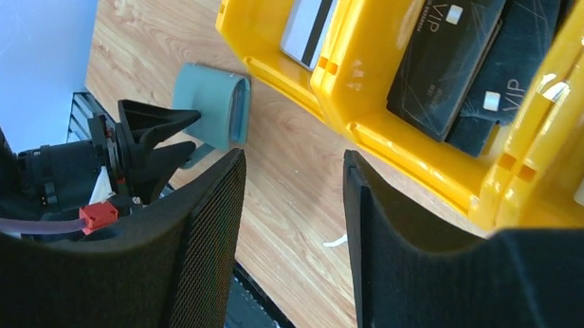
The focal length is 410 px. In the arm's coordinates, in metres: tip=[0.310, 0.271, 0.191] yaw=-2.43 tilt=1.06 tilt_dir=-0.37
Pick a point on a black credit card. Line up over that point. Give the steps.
Black credit card: pixel (455, 31)
Spot straight below the gripper: (456, 138)
Error right in the image ≈ 0.003 m
Error up in the image ≈ 0.069 m
Image right, in the arm's axes = (cos(yaw), sin(yaw)) = (cos(-2.43), sin(-2.43)) = (-0.757, -0.653)
Image up, in the arm's axes = (-sin(yaw), cos(yaw)) = (0.653, -0.757)
Move = error right * image right + error up * image up = 0.003 * (-0.757, -0.653) + 0.069 * (0.653, -0.757) = (0.043, -0.054) m
New position = tip + move = (0.310, 0.271) + (0.043, -0.054) = (0.353, 0.217) m
Distance to move = sqrt(0.043^2 + (-0.054)^2) = 0.069 m
Lined up before moving (within 0.02 m)? 0.069 >= 0.02, so no
